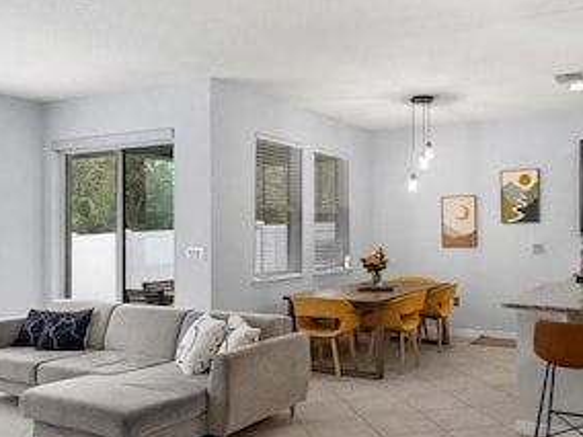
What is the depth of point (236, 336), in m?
4.160
